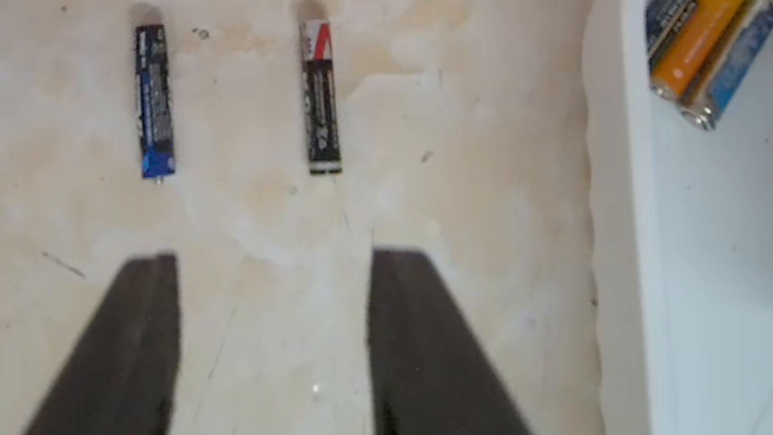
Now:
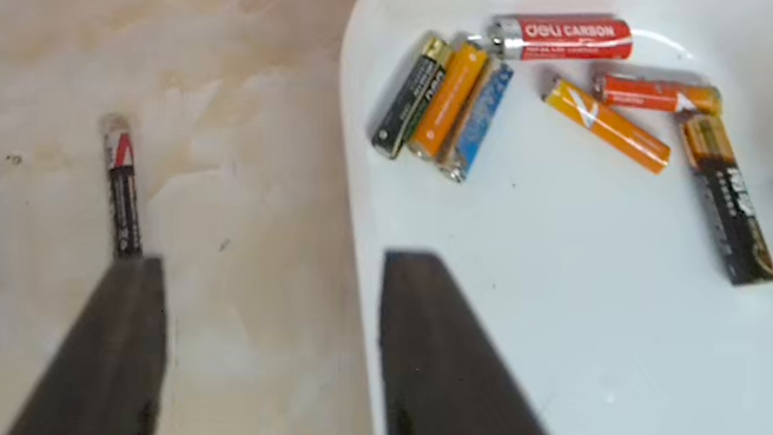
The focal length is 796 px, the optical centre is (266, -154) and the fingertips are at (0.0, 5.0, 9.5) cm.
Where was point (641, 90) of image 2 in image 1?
out of view
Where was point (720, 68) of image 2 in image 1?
out of view
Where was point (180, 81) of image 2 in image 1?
out of view
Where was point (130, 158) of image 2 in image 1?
[328, 51]
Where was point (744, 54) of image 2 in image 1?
out of view
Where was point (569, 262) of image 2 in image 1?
out of view
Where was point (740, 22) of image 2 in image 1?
out of view
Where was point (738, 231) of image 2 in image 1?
out of view
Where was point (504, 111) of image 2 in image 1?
[766, 57]
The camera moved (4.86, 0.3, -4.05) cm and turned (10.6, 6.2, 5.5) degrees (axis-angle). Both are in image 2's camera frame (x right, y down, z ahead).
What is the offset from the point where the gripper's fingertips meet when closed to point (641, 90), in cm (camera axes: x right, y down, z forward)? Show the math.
In image 1: out of view, so can't triangulate
Depth ≈ 28.8 cm
Right of the camera ≈ 13.6 cm
Down from the camera ≈ 8.3 cm
Offset = (right, down, depth) − fingertips = (13.6, 8.3, 28.8) − (0.0, 5.0, 9.5) = (13.6, 3.3, 19.3) cm
If I closed now, would that point be between the fingertips? no
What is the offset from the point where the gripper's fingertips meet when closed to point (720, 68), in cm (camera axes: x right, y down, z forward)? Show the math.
In image 1: out of view, so can't triangulate
Depth ≈ 29.5 cm
Right of the camera ≈ 16.8 cm
Down from the camera ≈ 7.7 cm
Offset = (right, down, depth) − fingertips = (16.8, 7.7, 29.5) − (0.0, 5.0, 9.5) = (16.8, 2.7, 20.0) cm
If I closed now, would that point be between the fingertips? no
